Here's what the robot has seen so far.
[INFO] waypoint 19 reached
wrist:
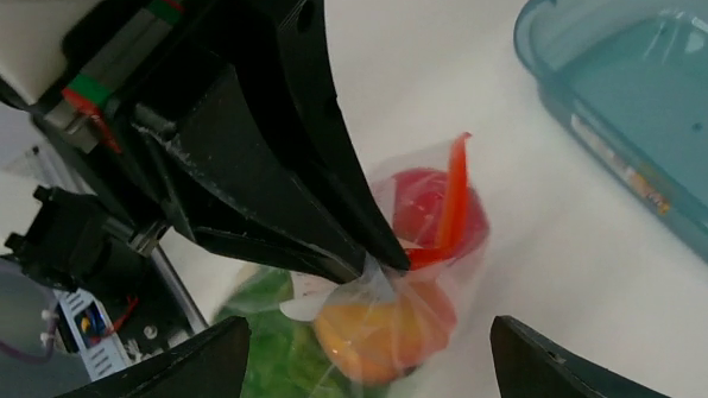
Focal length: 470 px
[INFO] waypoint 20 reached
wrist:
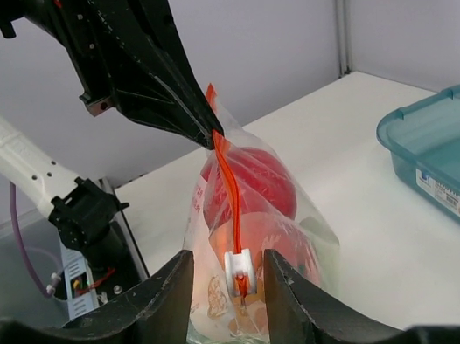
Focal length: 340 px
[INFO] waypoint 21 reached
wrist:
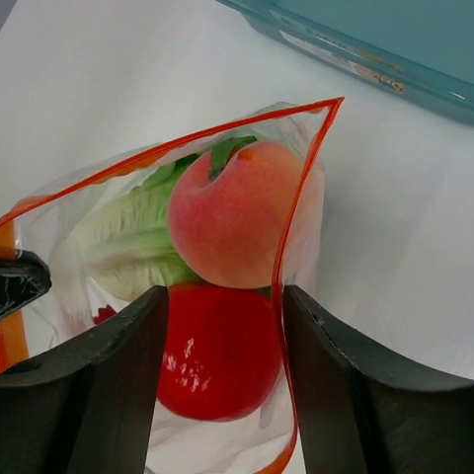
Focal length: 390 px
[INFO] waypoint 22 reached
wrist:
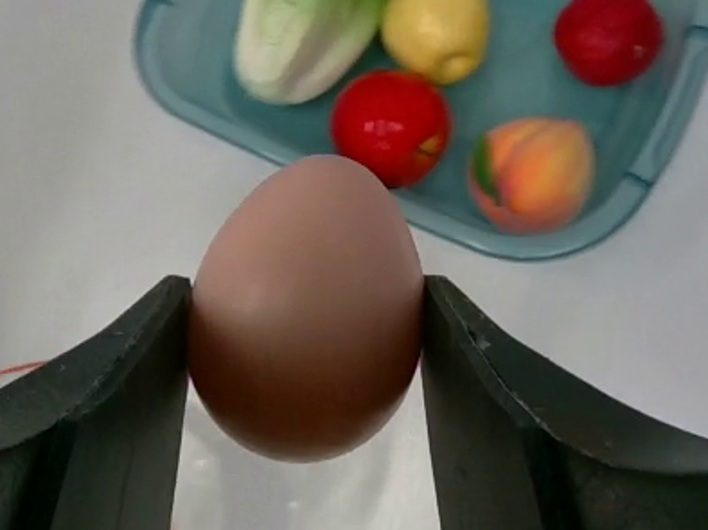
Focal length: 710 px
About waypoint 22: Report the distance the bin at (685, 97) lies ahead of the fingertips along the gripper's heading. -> 22 centimetres
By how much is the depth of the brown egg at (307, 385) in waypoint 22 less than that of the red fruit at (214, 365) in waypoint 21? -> 6 centimetres
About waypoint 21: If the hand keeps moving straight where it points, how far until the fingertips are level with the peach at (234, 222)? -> 4 centimetres
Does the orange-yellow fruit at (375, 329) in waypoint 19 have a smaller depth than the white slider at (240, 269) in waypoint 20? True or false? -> False
